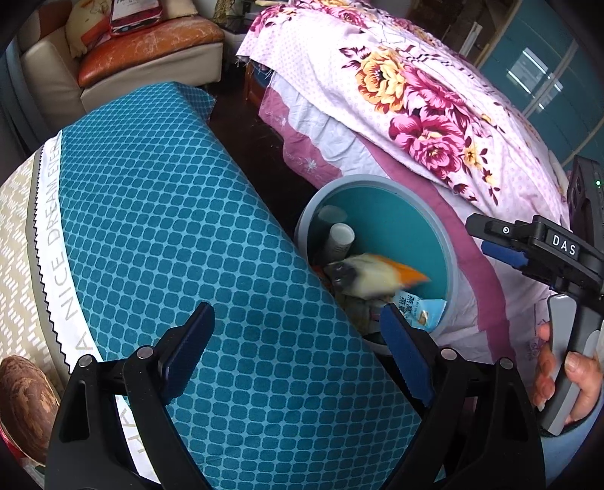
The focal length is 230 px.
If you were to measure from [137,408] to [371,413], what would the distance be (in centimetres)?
16.2

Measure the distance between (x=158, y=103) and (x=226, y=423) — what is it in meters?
0.348

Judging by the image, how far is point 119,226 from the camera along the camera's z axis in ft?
0.507

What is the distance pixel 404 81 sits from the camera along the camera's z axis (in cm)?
27.0

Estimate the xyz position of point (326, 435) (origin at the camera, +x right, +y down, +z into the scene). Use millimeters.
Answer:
(22, 137, 124)

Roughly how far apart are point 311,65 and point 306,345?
482 millimetres

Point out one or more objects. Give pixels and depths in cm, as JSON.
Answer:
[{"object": "teal patterned cloth", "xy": [181, 241], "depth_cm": 16.2}, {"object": "light blue packet", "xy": [423, 311], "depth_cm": 25.5}, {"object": "pink floral cover", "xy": [415, 94], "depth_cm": 26.7}, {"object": "white bottle", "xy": [340, 238], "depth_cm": 37.9}]

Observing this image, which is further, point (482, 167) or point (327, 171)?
point (327, 171)

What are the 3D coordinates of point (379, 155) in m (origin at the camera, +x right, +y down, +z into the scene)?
(0.151, -0.162, 0.374)

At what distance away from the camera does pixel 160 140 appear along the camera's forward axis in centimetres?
19.7

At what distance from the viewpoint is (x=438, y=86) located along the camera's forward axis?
25.9 cm

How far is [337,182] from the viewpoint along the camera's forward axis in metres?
0.284

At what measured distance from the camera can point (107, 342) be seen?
11.7 centimetres

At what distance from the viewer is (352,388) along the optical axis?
0.468 feet

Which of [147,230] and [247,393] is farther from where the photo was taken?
[147,230]

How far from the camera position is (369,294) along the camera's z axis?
0.303 meters

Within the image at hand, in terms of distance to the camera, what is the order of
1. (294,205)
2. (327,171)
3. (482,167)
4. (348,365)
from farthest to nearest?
(294,205), (327,171), (482,167), (348,365)
